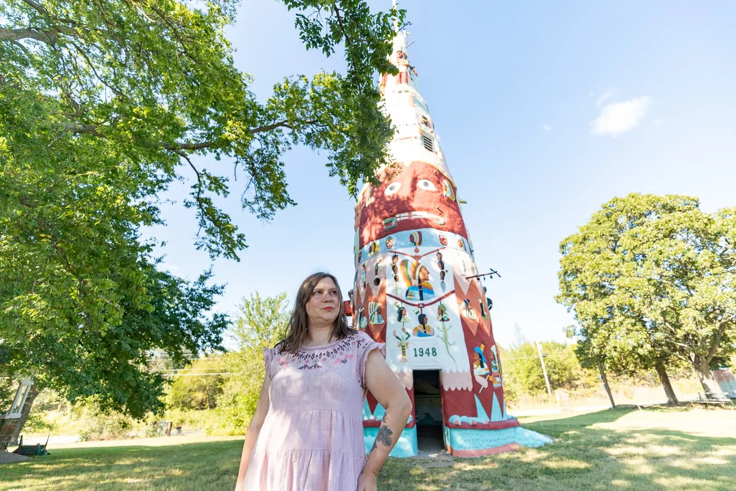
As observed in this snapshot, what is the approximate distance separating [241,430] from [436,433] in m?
12.5

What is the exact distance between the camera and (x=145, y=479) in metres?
7.68

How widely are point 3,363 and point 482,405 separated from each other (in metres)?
14.6

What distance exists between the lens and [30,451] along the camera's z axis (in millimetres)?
13469

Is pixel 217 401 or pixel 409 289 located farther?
pixel 217 401

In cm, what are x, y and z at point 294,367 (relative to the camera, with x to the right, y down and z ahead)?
(-48, 79, 216)

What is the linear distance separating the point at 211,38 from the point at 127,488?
10.4 metres

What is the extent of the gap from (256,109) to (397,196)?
5952mm

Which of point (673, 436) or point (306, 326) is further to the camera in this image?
point (673, 436)

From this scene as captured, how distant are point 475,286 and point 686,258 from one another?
14746 mm

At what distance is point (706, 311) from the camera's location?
17.1m

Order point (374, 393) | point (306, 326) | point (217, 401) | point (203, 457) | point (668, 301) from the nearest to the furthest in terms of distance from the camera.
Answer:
point (374, 393), point (306, 326), point (203, 457), point (668, 301), point (217, 401)

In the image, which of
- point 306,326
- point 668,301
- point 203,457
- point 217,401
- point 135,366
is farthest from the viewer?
point 217,401

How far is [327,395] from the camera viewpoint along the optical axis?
6.64 feet

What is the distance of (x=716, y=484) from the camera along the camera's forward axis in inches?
218

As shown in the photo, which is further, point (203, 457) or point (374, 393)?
point (203, 457)

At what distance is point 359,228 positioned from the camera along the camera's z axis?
542 inches

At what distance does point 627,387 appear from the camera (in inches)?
1291

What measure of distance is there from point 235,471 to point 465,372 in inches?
266

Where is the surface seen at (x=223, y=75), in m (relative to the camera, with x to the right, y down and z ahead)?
(-3.64, -4.29, 8.35)

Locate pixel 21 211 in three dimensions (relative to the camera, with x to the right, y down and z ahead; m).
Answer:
(-5.28, -0.52, 5.05)

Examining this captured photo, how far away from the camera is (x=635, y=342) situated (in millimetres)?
17891

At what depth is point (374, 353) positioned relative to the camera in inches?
83.7
